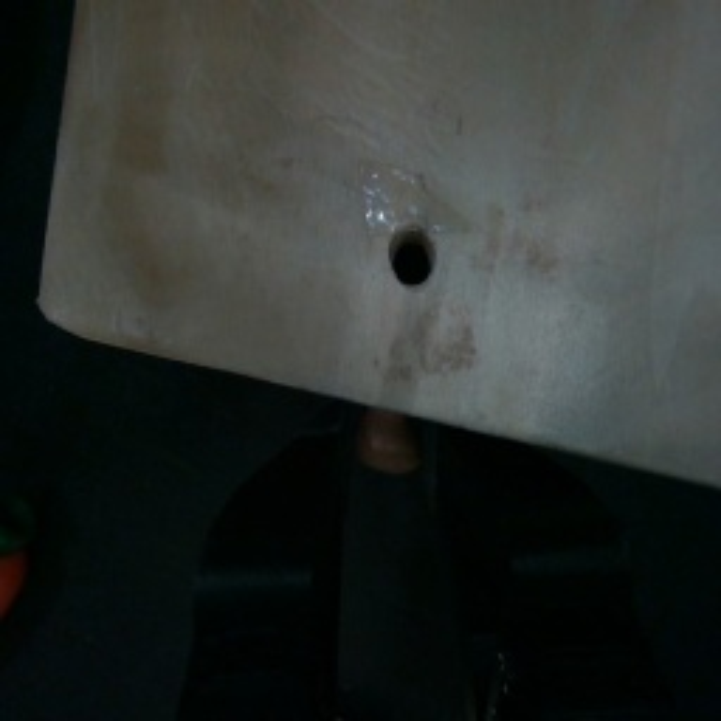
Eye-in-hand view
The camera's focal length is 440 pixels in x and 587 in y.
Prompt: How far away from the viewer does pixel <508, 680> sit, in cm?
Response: 7.6 centimetres

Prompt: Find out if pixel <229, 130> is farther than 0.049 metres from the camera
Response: yes

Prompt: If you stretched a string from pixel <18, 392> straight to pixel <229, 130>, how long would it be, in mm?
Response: 198 millimetres

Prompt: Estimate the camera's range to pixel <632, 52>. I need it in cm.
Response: 8.6 centimetres

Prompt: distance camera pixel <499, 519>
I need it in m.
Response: 0.075 metres

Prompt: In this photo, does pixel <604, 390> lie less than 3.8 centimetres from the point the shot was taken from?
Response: no

